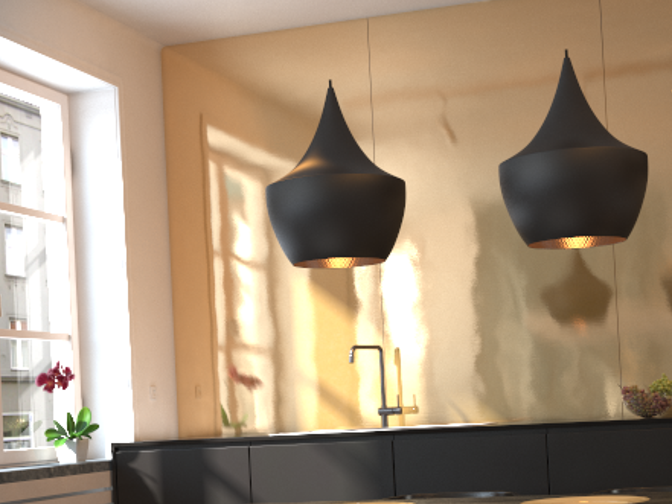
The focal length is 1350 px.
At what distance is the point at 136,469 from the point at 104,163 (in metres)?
1.42

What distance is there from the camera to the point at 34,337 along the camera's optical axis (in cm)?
583

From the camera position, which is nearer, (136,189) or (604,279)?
(604,279)

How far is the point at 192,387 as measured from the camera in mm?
6482

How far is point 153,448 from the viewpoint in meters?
5.77

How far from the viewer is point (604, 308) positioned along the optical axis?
5.86 meters

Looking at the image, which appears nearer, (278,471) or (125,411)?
(278,471)

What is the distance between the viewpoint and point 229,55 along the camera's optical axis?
6.57 metres

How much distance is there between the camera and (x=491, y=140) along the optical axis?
6104mm

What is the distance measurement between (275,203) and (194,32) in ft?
9.20

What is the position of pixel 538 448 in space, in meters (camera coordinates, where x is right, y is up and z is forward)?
(0.79, -0.77, 5.19)

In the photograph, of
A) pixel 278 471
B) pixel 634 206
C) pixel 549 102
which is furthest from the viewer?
pixel 549 102

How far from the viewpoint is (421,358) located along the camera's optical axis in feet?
20.1

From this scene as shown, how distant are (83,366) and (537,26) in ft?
8.37

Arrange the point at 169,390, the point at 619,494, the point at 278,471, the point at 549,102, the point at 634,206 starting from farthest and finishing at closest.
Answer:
the point at 169,390 > the point at 549,102 > the point at 278,471 > the point at 619,494 > the point at 634,206

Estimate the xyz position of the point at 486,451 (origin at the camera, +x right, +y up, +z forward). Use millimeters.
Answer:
(596, -788, 5263)

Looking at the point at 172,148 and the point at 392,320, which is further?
the point at 172,148

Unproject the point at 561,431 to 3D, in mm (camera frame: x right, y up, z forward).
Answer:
(880, -701, 5192)

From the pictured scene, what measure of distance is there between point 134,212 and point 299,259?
8.38ft

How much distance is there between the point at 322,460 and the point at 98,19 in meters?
2.23

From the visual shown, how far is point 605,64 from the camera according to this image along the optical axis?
596 centimetres

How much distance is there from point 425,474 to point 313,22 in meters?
2.27

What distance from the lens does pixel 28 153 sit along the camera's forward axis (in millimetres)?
54063
